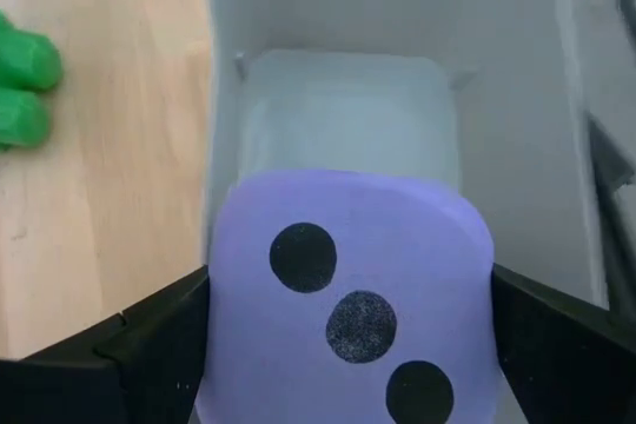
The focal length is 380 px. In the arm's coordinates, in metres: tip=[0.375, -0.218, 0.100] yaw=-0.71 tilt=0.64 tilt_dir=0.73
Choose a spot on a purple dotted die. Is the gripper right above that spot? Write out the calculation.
Purple dotted die: at (342, 307)
Where the gripper would land: (346, 278)
Gap right in the image ≈ -0.003 m
Gap up in the image ≈ -0.009 m
Image right, in the arm's axes = (cos(yaw), sin(yaw)) = (cos(-0.71), sin(-0.71)) = (0.758, -0.652)
Image up, in the arm's axes = (-sin(yaw), cos(yaw)) = (0.652, 0.758)
Move = gap right × image right + gap up × image up = -0.003 × (0.758, -0.652) + (-0.009) × (0.652, 0.758) = (-0.008, -0.005) m
Goal = tip + move = (0.375, -0.218) + (-0.008, -0.005) = (0.367, -0.223) m
Distance to move = √((-0.008)² + (-0.005)²) = 0.009 m
Lined up (within 0.02 m)? 0.009 < 0.02, so yes
